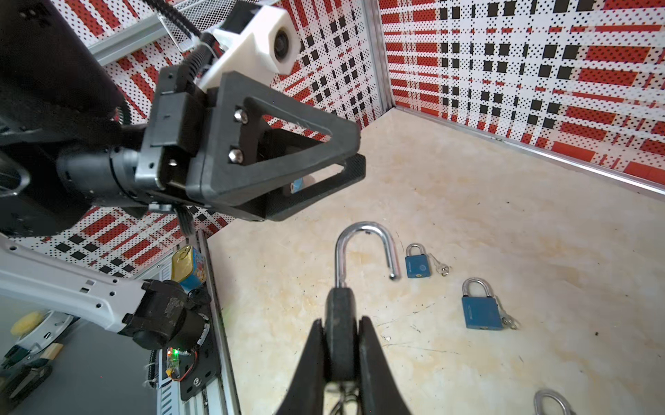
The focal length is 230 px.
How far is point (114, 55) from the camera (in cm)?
43.4
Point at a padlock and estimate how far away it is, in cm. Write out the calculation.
Position in the image: (481, 307)
Opposite edges: (475, 278), (485, 329)
Apparent size = √((485 − 475)² + (329 − 278)²) = 52 px
Physical size ≈ 7.3 cm
Distance from the camera = focal length × physical size ÷ apparent size = 230 × 7.3 ÷ 52 = 32.3 cm
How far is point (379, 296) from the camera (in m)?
0.407
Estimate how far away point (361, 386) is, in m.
0.064
